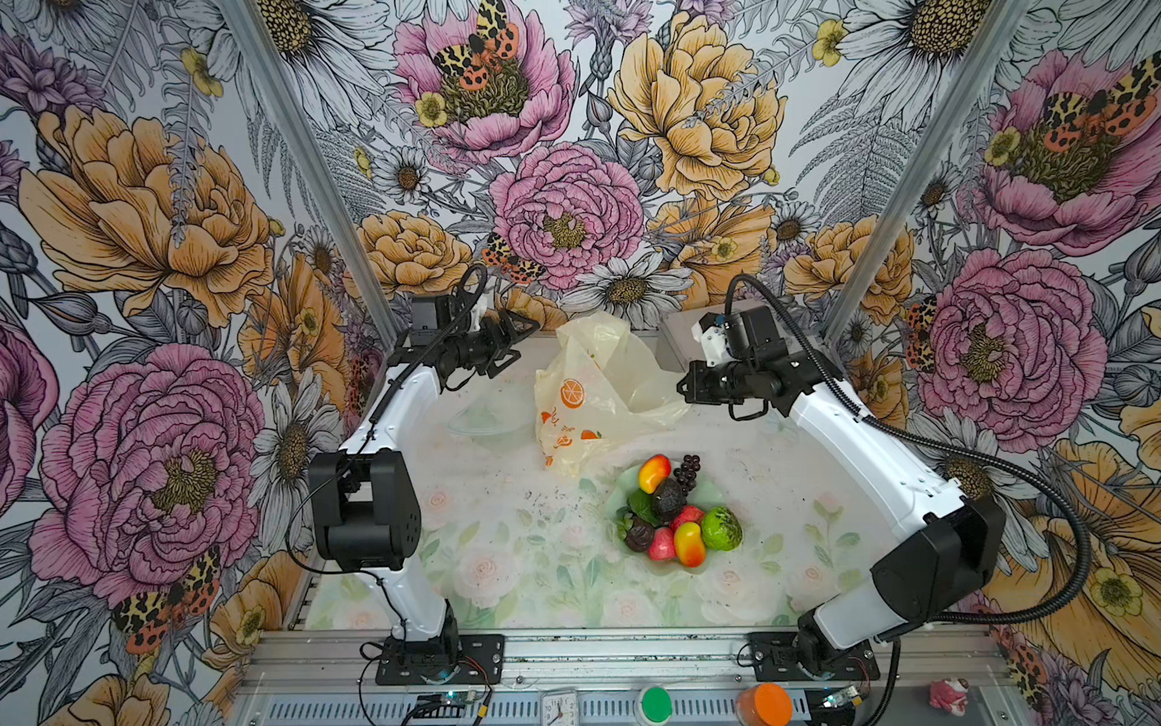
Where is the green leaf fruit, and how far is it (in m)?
(641, 503), 0.864 m
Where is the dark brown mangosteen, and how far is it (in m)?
(640, 536), 0.808 m
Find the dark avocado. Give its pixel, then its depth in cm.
(670, 497), 83.0 cm
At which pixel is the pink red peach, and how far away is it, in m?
(662, 547), 0.814 m
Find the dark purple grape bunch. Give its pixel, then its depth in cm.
(686, 474), 90.5 cm
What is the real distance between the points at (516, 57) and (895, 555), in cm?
92.3
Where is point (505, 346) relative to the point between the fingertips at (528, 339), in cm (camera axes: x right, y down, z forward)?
-2.4, 2.0, -9.6
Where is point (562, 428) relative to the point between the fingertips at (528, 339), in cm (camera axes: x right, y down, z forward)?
6.5, 17.0, 1.5
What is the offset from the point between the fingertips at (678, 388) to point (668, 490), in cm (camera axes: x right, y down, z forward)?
-1.4, 18.7, 1.7
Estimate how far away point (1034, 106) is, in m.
0.71
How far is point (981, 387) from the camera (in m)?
0.81
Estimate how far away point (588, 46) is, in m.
0.79
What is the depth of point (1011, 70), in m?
0.75
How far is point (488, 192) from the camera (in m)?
0.99
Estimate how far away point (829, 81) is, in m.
0.84
